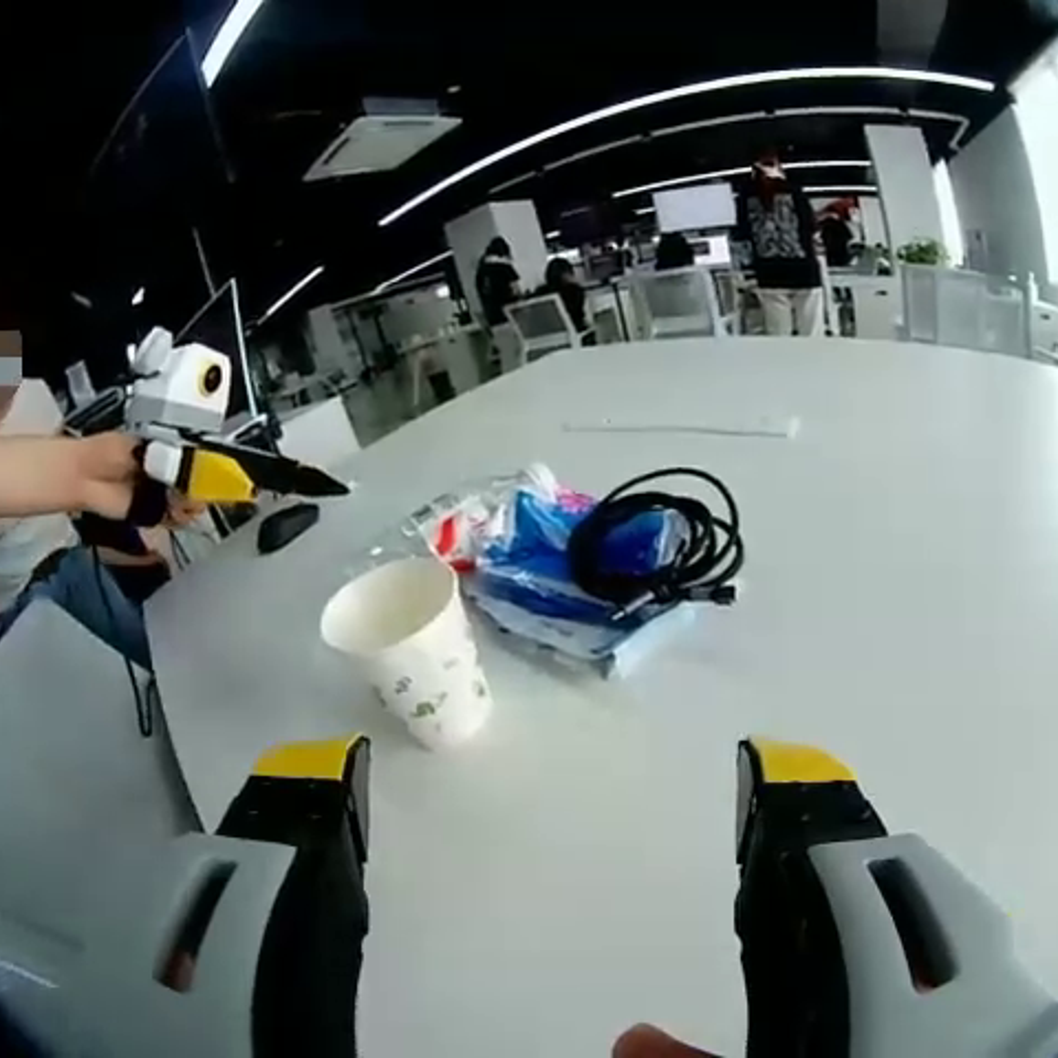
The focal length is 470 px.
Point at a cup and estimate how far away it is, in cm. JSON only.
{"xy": [413, 644], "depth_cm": 18.1}
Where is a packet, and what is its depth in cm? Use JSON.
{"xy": [549, 578], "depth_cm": 29.4}
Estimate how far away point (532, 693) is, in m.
0.24
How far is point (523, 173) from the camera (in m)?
4.20
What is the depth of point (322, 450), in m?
2.01
